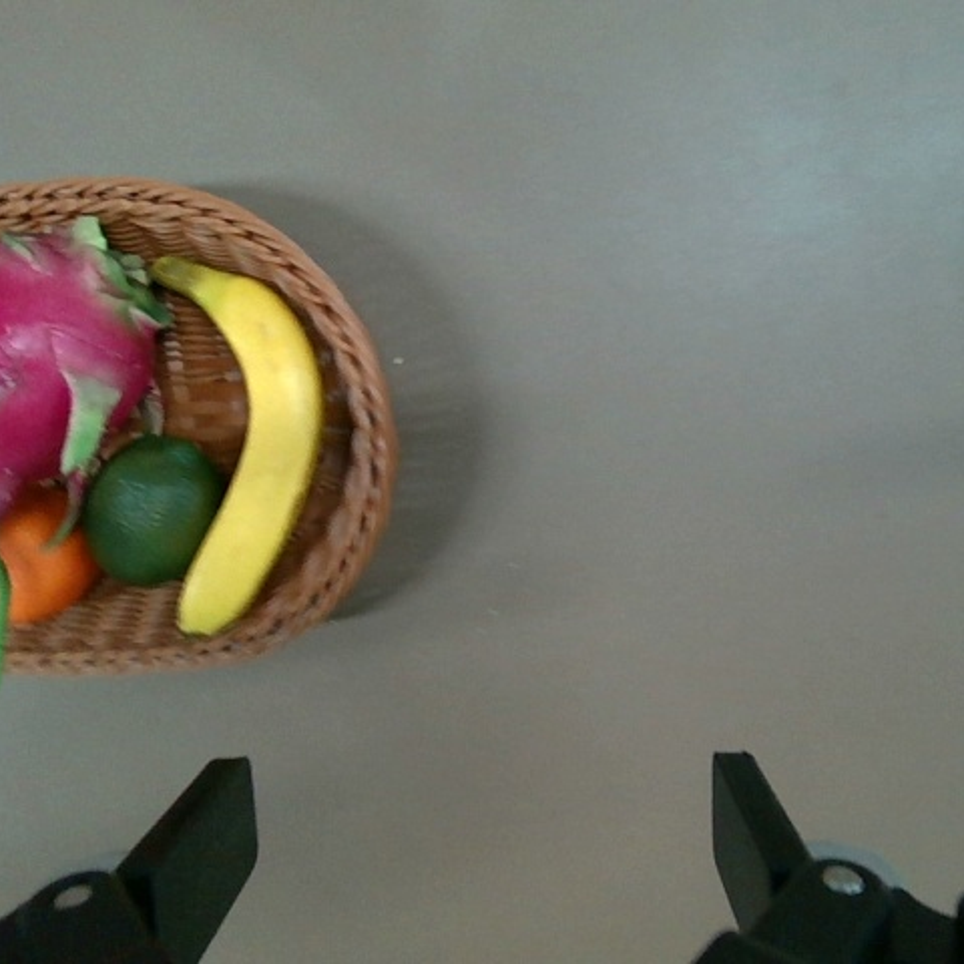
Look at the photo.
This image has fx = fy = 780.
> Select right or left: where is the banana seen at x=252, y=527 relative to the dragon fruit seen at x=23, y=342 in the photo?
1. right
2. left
1
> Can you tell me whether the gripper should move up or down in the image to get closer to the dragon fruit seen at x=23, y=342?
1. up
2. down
1
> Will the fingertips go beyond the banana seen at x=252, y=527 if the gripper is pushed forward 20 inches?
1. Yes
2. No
1
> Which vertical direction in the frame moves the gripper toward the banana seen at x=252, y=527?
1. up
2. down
1
